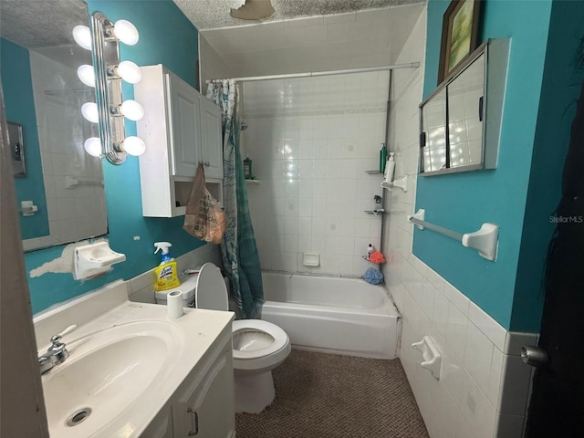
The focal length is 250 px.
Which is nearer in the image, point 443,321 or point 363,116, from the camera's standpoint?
point 443,321

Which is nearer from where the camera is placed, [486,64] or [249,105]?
[486,64]

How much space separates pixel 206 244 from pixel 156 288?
0.61 meters

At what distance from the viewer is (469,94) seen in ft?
3.05

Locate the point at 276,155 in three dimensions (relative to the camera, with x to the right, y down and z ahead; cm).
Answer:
(-17, -66, 255)

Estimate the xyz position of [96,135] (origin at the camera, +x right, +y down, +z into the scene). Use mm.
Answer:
(-828, -353, 1041)

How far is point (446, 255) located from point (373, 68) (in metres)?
1.31

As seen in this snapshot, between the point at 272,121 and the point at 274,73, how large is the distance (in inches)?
18.6

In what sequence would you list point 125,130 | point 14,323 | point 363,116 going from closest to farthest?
point 14,323 < point 125,130 < point 363,116

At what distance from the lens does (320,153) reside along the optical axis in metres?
2.47

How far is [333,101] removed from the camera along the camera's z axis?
239 cm

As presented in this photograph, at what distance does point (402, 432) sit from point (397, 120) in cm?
214

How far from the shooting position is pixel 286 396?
1.57 metres

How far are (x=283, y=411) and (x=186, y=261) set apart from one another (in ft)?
3.64

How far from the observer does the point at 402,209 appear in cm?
184

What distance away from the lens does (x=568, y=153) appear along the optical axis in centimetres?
66

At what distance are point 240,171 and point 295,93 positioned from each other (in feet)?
3.47

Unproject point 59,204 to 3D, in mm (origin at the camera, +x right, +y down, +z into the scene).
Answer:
(-857, -52, 908)

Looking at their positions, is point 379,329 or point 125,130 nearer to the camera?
point 125,130

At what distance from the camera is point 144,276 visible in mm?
1308

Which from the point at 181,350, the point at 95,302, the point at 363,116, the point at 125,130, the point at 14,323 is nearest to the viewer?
the point at 14,323

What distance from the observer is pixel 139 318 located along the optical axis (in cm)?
102

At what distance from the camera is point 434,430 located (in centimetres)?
124
